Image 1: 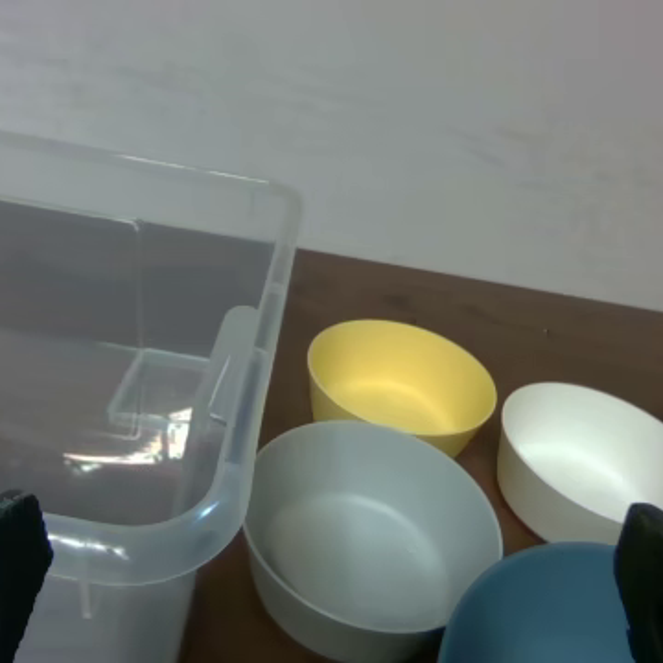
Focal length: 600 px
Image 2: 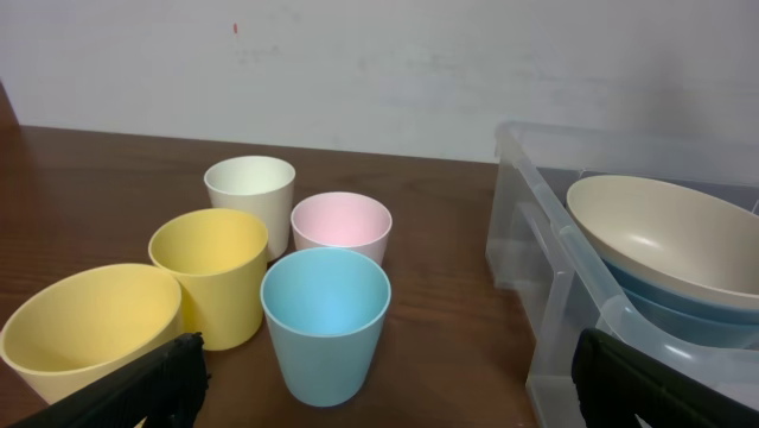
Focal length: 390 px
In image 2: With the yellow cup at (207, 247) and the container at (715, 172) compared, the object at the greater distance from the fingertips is the container.
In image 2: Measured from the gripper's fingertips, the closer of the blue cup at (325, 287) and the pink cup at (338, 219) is the blue cup.
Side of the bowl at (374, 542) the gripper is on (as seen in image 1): left
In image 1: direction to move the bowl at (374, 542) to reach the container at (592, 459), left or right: right
